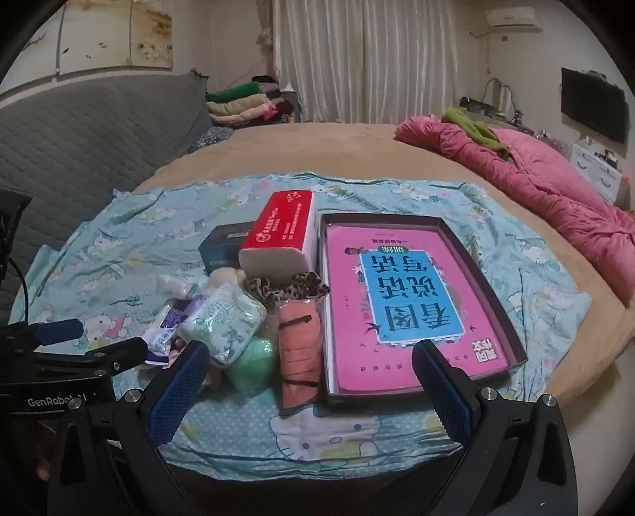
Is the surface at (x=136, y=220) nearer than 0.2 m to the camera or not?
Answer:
No.
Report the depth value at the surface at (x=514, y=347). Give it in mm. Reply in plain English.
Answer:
In camera coordinates, the surface at (x=514, y=347) has a depth of 203 mm.
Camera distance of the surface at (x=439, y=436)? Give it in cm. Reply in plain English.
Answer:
The distance between the lens and the surface at (x=439, y=436) is 17.0 cm.
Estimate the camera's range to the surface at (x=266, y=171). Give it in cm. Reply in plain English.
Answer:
The z-distance from the camera to the surface at (x=266, y=171) is 70.4 cm.
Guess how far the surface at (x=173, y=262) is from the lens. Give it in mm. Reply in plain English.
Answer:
From where the picture was taken, the surface at (x=173, y=262) is about 386 mm away.
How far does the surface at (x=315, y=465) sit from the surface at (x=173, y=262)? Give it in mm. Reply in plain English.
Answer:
The distance of the surface at (x=173, y=262) from the surface at (x=315, y=465) is about 381 mm.
